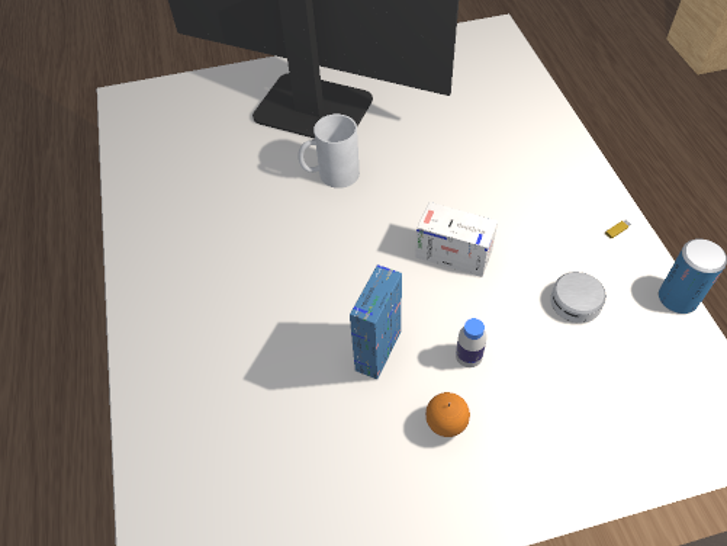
Q: distance camera the bottle at (x=470, y=343)
Use millimetres.
A: 991 mm.
Q: I'm trying to tell which is farther from the camera, the surface at (x=412, y=34) or the box at (x=376, y=321).
A: The surface at (x=412, y=34).
Q: From this vantage point, how far off is the surface at (x=443, y=48)? Use millimetres.
A: 1180 mm.
Q: How far away does the mug at (x=334, y=156) sit from the point where this was shot? Use millimetres.
A: 1217 mm.
Q: depth of the surface at (x=714, y=246)
Use millimetres.
A: 1015 mm.
